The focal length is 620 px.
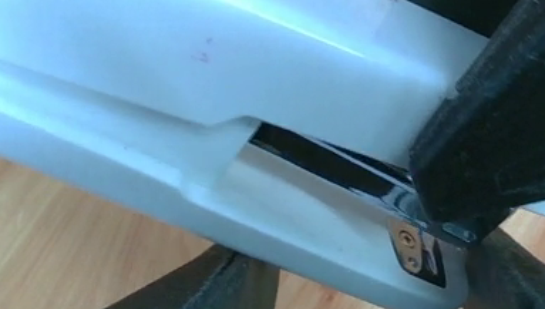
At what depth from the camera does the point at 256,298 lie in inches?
4.83

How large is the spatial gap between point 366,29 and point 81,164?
4.5 cm

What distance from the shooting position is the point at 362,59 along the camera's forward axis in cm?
8.3

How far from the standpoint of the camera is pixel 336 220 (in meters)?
0.107

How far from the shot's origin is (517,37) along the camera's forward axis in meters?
0.075

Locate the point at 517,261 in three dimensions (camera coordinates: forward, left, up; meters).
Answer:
(0.104, -0.043, -0.019)

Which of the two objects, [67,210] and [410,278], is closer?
[410,278]

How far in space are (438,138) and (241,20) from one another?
3.1 centimetres

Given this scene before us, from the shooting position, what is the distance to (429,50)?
3.47 inches

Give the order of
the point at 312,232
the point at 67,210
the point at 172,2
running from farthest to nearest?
the point at 67,210, the point at 312,232, the point at 172,2

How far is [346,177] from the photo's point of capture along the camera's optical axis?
0.349 feet

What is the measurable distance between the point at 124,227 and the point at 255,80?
20.3cm

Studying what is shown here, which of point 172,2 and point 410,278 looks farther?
point 410,278

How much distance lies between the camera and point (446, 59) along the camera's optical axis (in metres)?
0.088

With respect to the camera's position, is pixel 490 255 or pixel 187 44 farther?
pixel 490 255

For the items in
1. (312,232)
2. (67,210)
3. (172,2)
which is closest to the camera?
(172,2)

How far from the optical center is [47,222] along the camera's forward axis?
0.276m

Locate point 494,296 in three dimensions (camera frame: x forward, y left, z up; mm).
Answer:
(104, -39, -25)

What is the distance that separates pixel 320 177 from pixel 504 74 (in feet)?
0.131

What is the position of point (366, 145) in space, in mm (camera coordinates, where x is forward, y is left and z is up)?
(91, -14, 1)

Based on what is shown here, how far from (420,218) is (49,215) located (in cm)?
20.3

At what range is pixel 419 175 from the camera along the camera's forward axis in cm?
8.9
